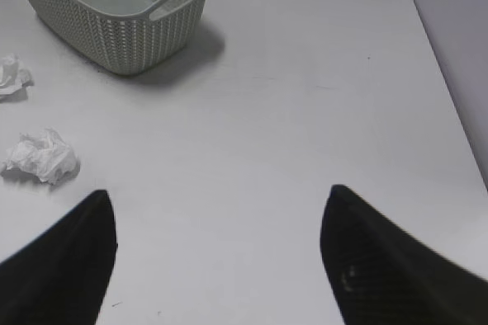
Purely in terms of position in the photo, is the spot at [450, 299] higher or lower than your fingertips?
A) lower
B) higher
A

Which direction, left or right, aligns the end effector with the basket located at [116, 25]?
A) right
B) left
B

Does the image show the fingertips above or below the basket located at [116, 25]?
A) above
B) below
B

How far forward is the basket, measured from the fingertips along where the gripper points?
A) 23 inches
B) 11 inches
B

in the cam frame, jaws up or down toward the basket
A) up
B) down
A

